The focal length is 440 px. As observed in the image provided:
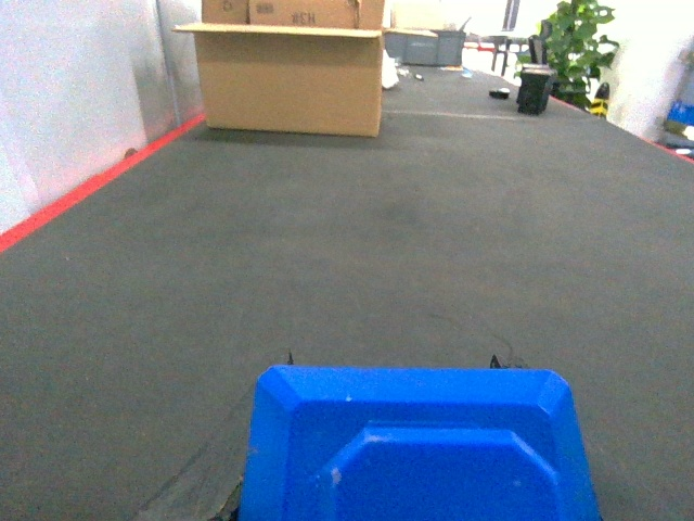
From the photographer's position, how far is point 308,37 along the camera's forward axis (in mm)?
1051

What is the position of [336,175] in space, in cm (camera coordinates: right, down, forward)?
(-4.1, -19.5, 89.4)

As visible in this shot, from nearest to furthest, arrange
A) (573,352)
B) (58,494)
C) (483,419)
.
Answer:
(483,419), (58,494), (573,352)

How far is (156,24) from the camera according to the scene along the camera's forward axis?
1070 mm

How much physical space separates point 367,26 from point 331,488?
3.828 feet

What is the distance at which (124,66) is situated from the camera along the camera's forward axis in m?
0.940

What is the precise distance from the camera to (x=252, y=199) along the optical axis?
0.774 m

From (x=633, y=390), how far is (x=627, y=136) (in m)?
1.194

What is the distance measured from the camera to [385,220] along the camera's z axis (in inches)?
27.97

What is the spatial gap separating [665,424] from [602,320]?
0.471ft

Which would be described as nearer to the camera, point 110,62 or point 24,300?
point 24,300

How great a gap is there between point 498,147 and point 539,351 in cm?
83.2

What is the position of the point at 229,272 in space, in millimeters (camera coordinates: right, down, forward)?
(-161, 3, 556)

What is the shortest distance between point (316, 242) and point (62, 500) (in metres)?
0.417

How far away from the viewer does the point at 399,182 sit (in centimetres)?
86.7

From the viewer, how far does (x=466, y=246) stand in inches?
25.06

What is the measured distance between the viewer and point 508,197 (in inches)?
32.37

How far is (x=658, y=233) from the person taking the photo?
70.4 cm

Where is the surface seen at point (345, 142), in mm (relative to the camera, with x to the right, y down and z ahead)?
(-29, -327, 1118)

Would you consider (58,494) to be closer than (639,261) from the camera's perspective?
Yes

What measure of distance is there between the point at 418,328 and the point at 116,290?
0.352 m

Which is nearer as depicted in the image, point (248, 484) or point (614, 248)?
point (248, 484)

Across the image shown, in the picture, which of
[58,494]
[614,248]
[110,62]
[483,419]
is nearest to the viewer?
[483,419]
